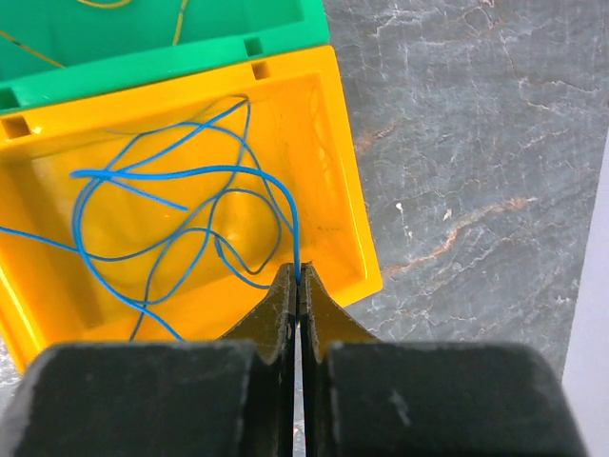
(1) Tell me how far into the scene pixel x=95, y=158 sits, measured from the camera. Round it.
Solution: 8 inches
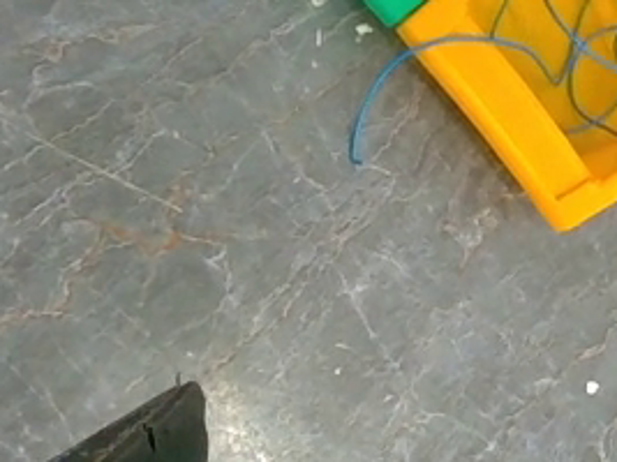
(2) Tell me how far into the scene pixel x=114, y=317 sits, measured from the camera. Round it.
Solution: 14 inches
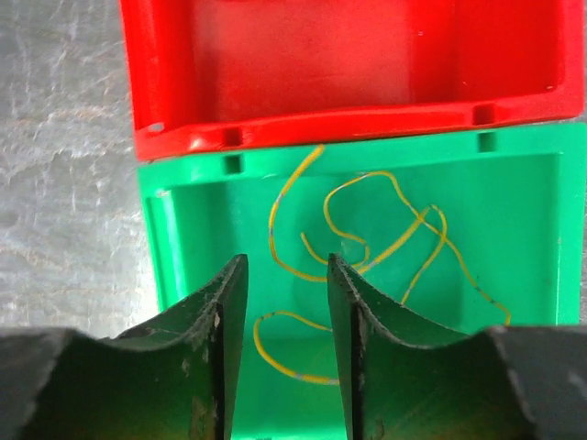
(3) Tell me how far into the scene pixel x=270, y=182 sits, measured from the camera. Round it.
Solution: 8 inches
